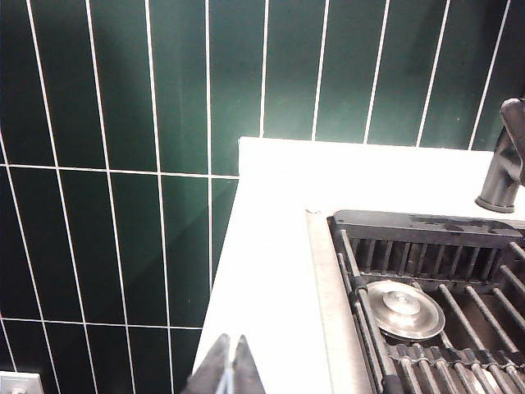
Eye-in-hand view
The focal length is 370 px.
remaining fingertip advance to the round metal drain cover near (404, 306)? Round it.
22 cm.
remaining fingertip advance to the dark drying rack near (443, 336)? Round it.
19 cm.
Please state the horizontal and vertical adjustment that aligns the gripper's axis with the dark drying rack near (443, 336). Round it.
Right by 18 cm / down by 22 cm.
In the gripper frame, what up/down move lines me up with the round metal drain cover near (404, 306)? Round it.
Down by 20 cm.
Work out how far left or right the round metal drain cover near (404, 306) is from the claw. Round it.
Right by 14 cm.
